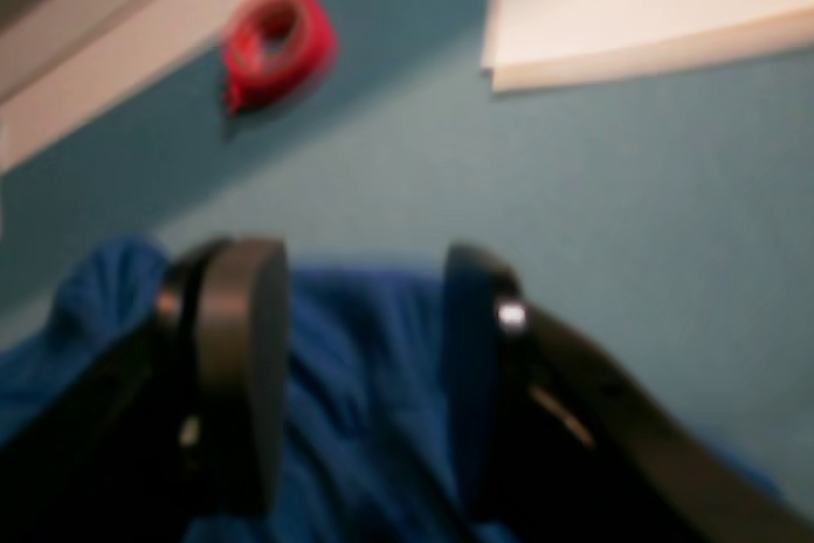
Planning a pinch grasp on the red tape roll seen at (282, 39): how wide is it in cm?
Approx. 4.5 centimeters
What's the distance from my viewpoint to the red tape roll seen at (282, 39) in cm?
Approx. 26.7 centimeters
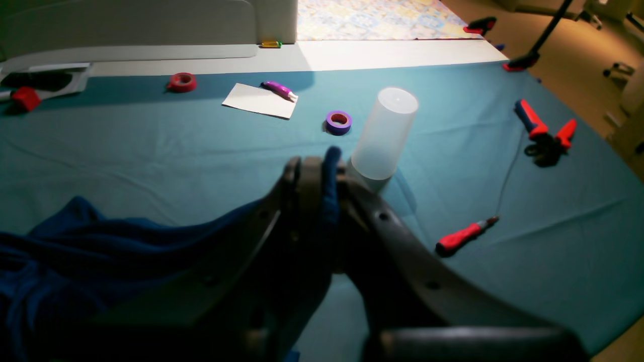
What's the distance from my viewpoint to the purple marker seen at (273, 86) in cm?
Approx. 57.0 centimeters
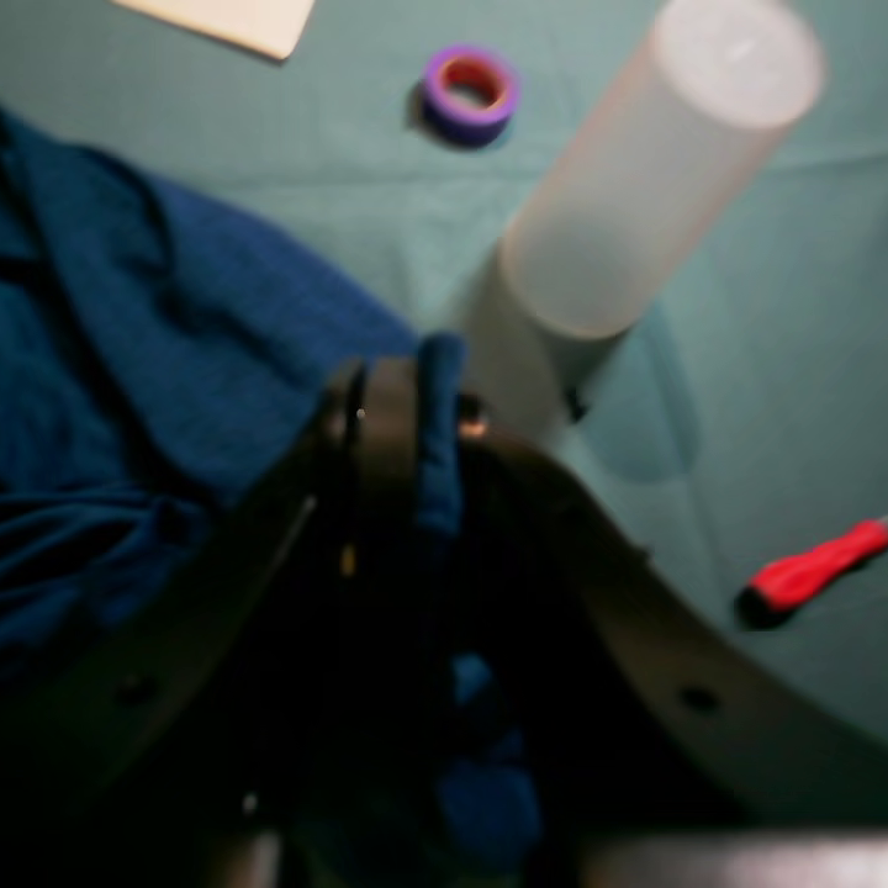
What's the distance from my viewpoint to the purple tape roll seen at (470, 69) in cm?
Approx. 35.9 centimeters
